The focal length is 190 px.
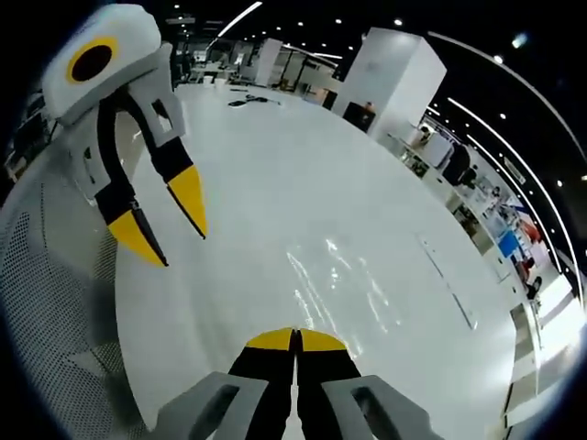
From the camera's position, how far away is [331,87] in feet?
14.09

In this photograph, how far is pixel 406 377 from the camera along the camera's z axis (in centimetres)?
17.5

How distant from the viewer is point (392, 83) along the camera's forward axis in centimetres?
161.9

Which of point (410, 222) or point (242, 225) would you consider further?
point (410, 222)

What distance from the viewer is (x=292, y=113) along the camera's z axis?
0.80 meters

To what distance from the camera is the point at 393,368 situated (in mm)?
182

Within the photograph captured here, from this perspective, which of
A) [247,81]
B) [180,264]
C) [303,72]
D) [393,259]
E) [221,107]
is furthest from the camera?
[303,72]

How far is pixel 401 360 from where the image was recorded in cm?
19.2

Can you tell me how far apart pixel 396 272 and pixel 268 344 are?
0.960ft

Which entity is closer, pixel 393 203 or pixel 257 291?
pixel 257 291

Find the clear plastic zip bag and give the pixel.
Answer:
(335, 284)

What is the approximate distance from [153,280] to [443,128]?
6.07m

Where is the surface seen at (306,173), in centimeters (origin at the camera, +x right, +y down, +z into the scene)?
(2.7, -13.6, 40.9)

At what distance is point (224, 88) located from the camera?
35.69 inches

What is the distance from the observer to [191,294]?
172mm

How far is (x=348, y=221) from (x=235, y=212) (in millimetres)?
202

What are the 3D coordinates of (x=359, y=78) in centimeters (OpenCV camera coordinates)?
(92.9, -223.5, 194.7)

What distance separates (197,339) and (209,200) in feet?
0.64

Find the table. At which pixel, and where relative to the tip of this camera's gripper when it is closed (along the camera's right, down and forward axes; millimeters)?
(275, 174), offset (-49, -175, 238)
